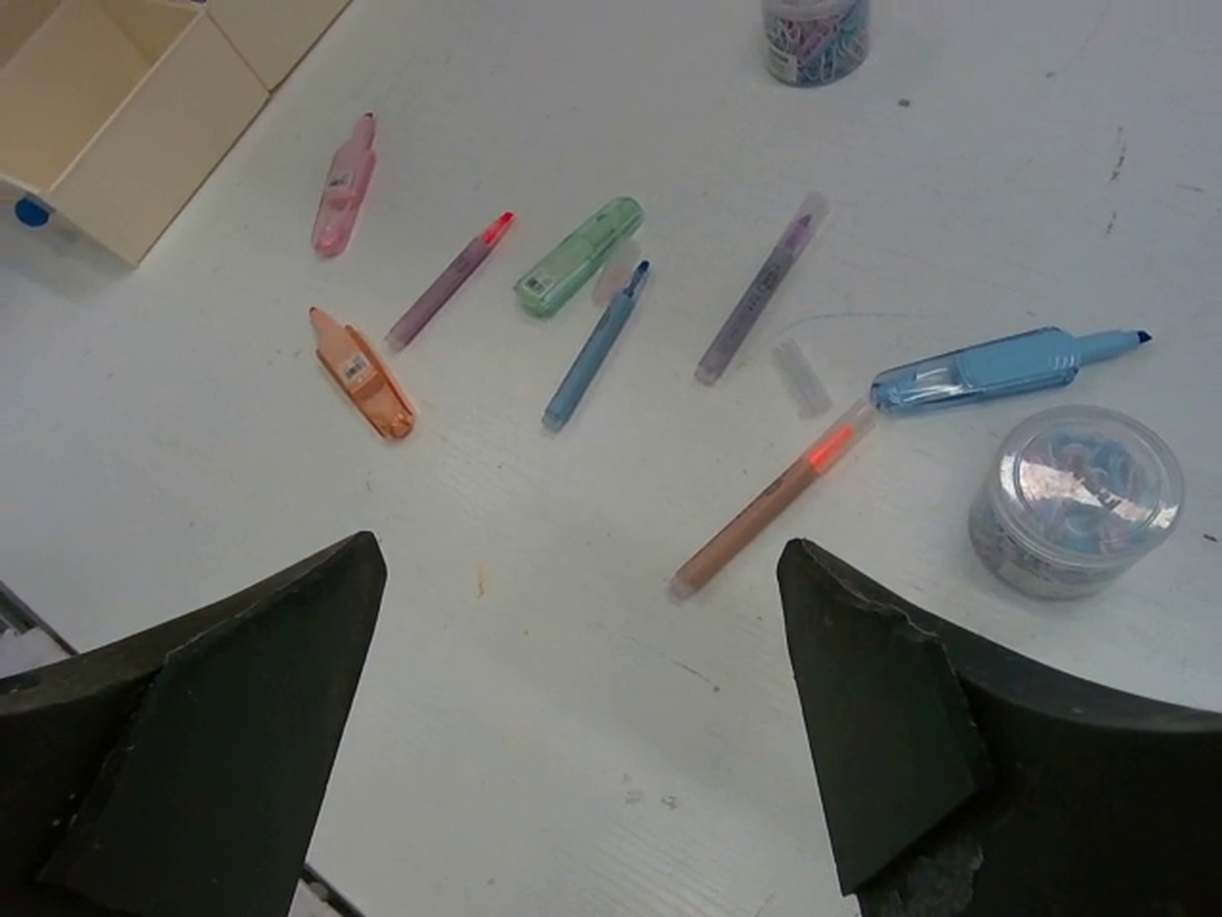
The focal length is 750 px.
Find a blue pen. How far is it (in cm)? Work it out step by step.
Pixel: (1033, 362)
Edges: (872, 391), (1149, 339)
Apparent span = √((1149 − 872)² + (391 − 339)²) = 282 px
Actual span ≈ 11.7 cm
Distance = focal length × actual span ÷ apparent span = 750 × 11.7 ÷ 282 = 31.1 cm
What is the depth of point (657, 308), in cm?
39.5
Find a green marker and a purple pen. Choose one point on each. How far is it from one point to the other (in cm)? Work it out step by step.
Green marker: pixel (579, 256), depth ≈ 40.7 cm
Purple pen: pixel (434, 297), depth ≈ 42.9 cm
Difference across the image ≈ 8.6 cm
Depth difference = 42.9 − 40.7 = 2.2 cm
Distance = √(difference across the image² + depth difference²) = √(8.6² + 2.2²) = 8.9 cm
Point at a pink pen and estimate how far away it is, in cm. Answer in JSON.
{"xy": [354, 161], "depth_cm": 48.8}
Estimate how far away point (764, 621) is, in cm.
31.8
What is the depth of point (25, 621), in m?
0.423
